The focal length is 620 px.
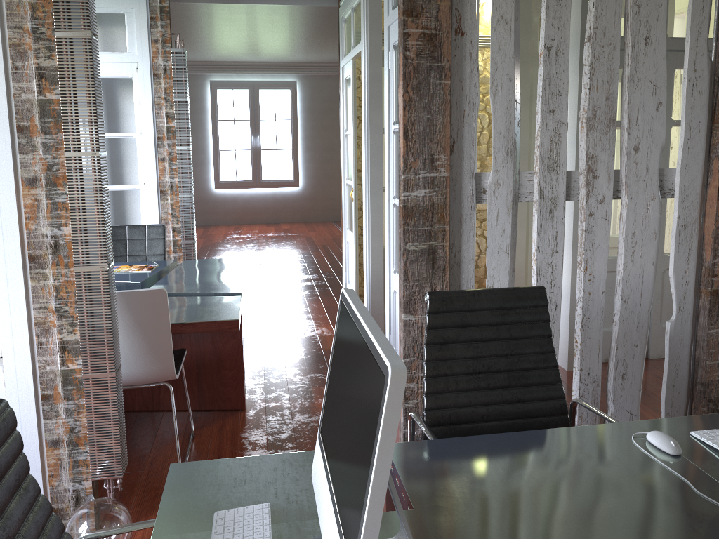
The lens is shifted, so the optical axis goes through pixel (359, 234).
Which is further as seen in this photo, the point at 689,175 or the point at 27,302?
the point at 689,175

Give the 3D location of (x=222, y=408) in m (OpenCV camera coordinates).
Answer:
(-0.79, 1.00, 3.57)

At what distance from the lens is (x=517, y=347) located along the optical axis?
2.07 m

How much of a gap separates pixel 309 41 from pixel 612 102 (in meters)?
7.39

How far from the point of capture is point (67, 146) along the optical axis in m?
2.11

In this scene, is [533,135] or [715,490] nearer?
[715,490]

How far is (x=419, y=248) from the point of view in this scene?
90.7 inches

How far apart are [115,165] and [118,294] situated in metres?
3.24

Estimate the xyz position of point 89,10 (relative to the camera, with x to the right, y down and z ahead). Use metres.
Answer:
(-0.90, -0.75, 2.07)

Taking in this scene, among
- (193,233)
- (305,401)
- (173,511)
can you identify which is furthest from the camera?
(193,233)

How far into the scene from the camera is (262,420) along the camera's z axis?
344cm

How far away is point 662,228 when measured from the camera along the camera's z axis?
419 centimetres

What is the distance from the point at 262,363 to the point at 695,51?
3193 millimetres

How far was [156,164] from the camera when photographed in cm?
519

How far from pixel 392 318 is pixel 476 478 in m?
2.39

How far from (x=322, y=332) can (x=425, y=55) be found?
3206mm

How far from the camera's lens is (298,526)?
1276 millimetres

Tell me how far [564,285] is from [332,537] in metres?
3.39

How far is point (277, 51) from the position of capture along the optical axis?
10.1m

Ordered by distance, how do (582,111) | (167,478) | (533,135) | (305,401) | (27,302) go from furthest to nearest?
1. (533,135)
2. (305,401)
3. (582,111)
4. (27,302)
5. (167,478)

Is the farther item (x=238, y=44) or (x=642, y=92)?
(x=238, y=44)

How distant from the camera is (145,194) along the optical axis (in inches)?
205

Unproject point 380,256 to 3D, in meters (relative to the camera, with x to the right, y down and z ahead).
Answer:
(0.16, 0.16, 4.64)
